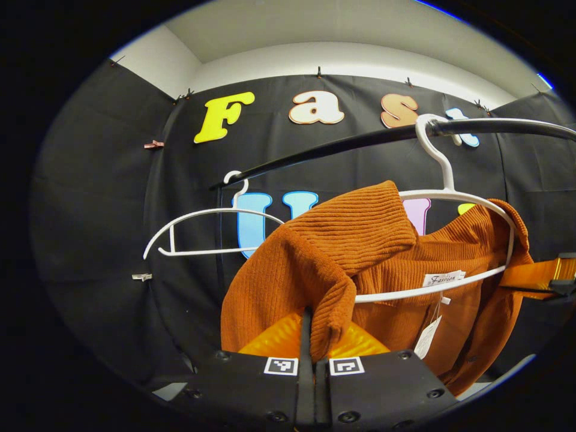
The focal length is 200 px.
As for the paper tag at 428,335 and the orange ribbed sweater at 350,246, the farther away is the paper tag.
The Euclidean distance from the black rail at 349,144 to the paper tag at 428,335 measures eleven inches.
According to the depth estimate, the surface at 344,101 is twenty-eight inches from the camera.
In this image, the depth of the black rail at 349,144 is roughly eight inches.
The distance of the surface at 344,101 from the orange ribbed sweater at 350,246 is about thirty-five inches.
